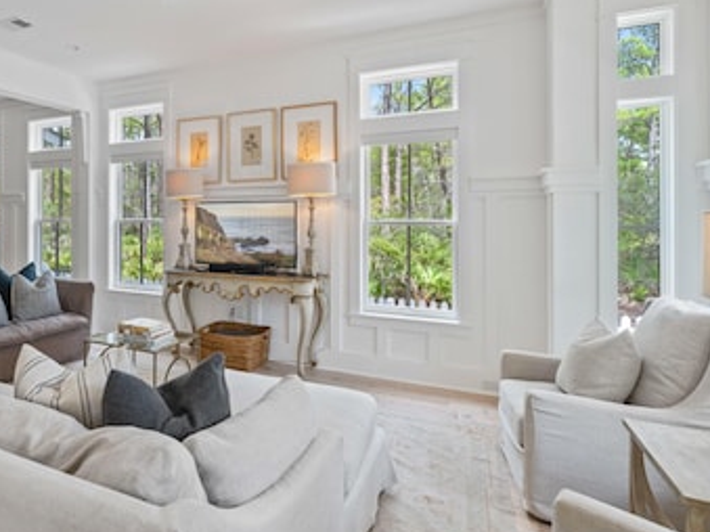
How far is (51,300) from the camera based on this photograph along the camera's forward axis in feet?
13.3

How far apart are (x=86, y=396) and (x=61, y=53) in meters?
4.03

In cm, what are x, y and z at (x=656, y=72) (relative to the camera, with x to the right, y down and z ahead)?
(182, -124, 362)

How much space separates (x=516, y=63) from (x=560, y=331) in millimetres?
1935

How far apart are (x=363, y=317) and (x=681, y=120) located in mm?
2520

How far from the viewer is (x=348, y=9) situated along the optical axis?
373cm

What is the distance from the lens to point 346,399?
249 cm

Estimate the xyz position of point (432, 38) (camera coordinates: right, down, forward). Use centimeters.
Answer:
(58, -182, 419)

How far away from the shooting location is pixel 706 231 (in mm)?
1935

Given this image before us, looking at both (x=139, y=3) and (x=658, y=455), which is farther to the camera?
(x=139, y=3)

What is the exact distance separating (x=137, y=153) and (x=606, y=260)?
4268 mm

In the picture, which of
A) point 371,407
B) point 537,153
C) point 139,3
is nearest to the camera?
point 371,407

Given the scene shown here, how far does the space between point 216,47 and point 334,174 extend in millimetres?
1565

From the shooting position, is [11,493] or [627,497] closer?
[11,493]

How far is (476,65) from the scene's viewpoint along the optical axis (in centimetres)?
414

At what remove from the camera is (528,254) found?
419cm

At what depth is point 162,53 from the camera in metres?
4.36

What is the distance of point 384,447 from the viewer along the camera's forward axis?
8.40 ft

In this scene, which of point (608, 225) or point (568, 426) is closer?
point (568, 426)

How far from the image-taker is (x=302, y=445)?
1.58 metres

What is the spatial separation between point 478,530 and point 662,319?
125 cm

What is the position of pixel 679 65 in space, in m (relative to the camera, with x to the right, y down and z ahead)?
(1.87, -1.23, 3.48)

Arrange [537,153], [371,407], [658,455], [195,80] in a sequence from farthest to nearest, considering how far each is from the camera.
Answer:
[195,80] → [537,153] → [371,407] → [658,455]
